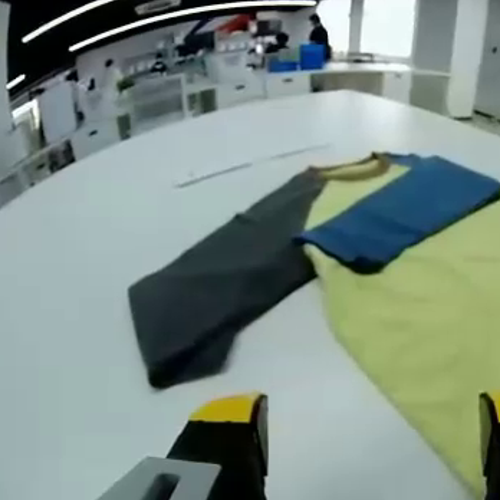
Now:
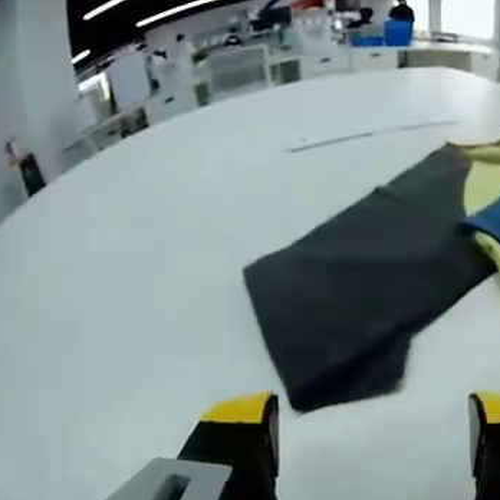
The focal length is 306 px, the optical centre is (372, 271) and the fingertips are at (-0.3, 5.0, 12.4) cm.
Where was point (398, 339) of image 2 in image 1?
[221, 335]
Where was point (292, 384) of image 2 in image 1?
[149, 372]
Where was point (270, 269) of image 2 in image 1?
[147, 287]
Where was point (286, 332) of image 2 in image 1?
[150, 335]
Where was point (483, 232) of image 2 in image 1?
[310, 243]
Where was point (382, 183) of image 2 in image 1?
[243, 209]
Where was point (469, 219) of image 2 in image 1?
[304, 233]
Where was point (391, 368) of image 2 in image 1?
[212, 358]
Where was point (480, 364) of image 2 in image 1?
[295, 351]
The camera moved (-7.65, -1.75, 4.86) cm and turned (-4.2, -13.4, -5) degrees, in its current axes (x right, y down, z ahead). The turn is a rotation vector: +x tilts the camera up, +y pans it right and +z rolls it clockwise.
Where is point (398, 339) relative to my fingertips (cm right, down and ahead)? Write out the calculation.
Same point in image 1: (221, 335)
Lens distortion: too large to triangulate
Estimated depth ~ 18.4 cm
Right of the camera = (x - centre x) * depth / focal length = (398 - 372) * 18.4 / 306 = 1.6 cm
Down from the camera = (y - centre y) * depth / focal length = (339 - 271) * 18.4 / 306 = 4.1 cm
From the fingertips = (right, down, depth) - fingertips = (1.6, 4.1, 18.4) - (-0.3, 5.0, 12.4) = (1.9, -0.9, 6.0) cm
Would closing now pinch that exact spot? no
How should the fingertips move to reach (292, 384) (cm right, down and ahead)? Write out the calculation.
Same point in image 1: (149, 372)
Lens distortion: too large to triangulate
Estimated depth ~ 16.2 cm
Right of the camera ~ -4.6 cm
Down from the camera ~ 6.4 cm
From the fingertips = (right, down, depth) - fingertips = (-4.6, 6.4, 16.2) - (-0.3, 5.0, 12.4) = (-4.3, 1.4, 3.8) cm
Would closing now pinch that exact spot? no
